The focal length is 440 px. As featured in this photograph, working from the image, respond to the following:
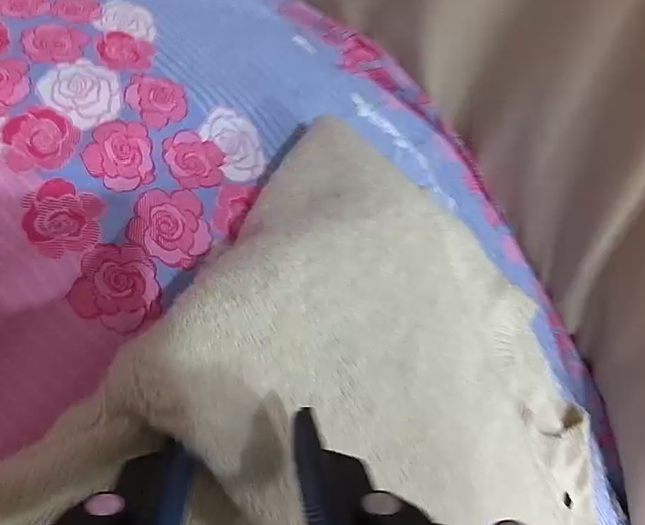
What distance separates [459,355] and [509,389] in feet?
0.23

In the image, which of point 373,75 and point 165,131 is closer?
point 165,131

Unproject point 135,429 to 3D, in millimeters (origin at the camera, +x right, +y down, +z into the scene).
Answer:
(-47, 43, 99)

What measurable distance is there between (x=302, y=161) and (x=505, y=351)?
179mm

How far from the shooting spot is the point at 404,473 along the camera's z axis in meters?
0.16

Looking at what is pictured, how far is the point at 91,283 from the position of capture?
131mm

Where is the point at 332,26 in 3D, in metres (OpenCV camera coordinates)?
(0.018, -0.219, 0.368)

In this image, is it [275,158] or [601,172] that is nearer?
[275,158]

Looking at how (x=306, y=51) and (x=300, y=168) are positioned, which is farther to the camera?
(x=306, y=51)

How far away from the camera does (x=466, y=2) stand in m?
0.32

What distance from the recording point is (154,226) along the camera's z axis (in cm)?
15.7

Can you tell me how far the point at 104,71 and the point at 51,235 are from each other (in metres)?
0.09

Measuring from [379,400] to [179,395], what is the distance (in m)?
0.09

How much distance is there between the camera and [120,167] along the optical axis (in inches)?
6.13

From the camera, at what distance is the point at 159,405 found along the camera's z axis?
99 mm

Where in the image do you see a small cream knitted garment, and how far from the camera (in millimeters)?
(359, 286), 178 millimeters

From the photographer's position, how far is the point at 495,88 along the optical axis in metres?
0.37

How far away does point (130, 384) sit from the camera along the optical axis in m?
0.10
